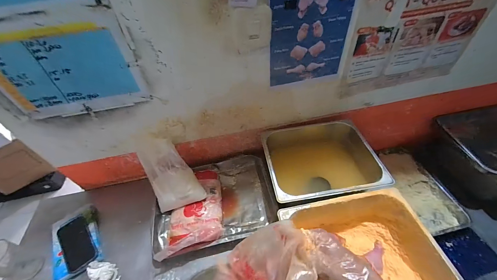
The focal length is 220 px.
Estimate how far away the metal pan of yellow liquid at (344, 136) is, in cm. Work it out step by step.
Opposite edges: (271, 183), (383, 164)
True span across the line of sight ≈ 37.2 cm
Apparent span = sqrt((383 - 271)^2 + (183 - 164)^2) = 114 px
Depth = focal length * true span / apparent span = 220 * 37.2 / 114 = 71.8 cm
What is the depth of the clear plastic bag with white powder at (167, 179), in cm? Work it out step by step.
Opposite edges: (152, 137), (181, 207)
True span across the line of sight ≈ 23.2 cm
Apparent span = sqrt((181 - 152)^2 + (207 - 137)^2) = 76 px
Depth = focal length * true span / apparent span = 220 * 23.2 / 76 = 67.2 cm
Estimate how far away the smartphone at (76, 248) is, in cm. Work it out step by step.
Opposite edges: (70, 220), (83, 266)
True span across the line of sight ≈ 13.7 cm
Apparent span = sqrt((83 - 70)^2 + (266 - 220)^2) = 48 px
Depth = focal length * true span / apparent span = 220 * 13.7 / 48 = 62.8 cm
